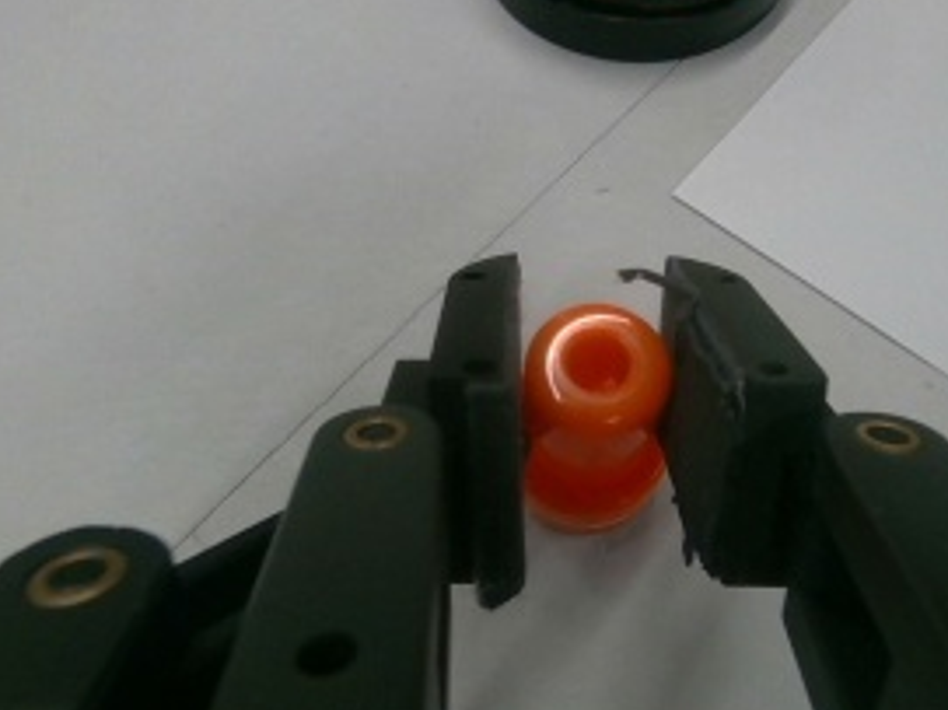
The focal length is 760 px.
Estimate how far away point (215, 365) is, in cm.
12.9
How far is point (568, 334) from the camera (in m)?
0.10
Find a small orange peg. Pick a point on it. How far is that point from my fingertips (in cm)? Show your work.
Where the fingertips would meet: at (572, 362), depth ≈ 10.8 cm
Small orange peg: at (596, 368), depth ≈ 10.3 cm
Ahead = object depth - fingertip depth = 10.3 - 10.8 = -0.5 cm
Right of the fingertips ≈ 0.3 cm
Down from the fingertips ≈ 0.1 cm
Distance = sqrt(ahead^2 + right^2 + down^2) = sqrt((-0.5)^2 + 0.3^2 + 0.1^2) = 0.6 cm
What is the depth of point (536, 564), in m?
0.12
